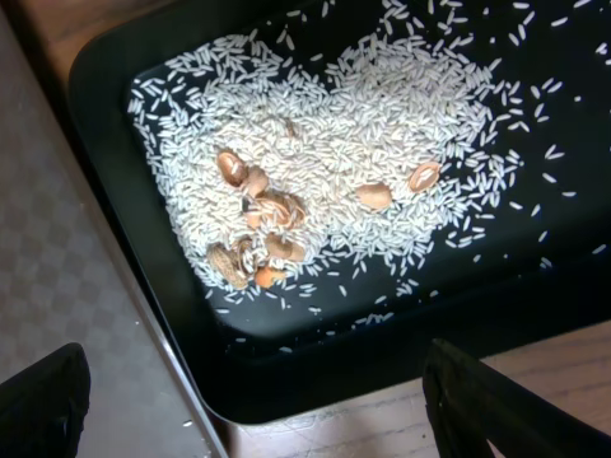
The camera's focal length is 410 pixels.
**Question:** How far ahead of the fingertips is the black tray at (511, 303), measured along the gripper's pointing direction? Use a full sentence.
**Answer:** The approach depth from the fingertips to the black tray at (511, 303) is about 10.3 cm.

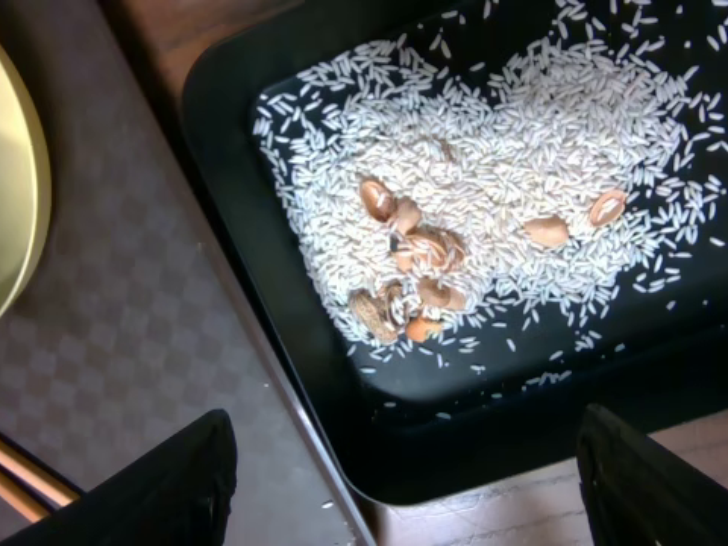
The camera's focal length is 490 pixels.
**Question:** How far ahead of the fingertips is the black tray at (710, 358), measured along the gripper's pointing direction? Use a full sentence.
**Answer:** The approach depth from the fingertips to the black tray at (710, 358) is about 10.3 cm.

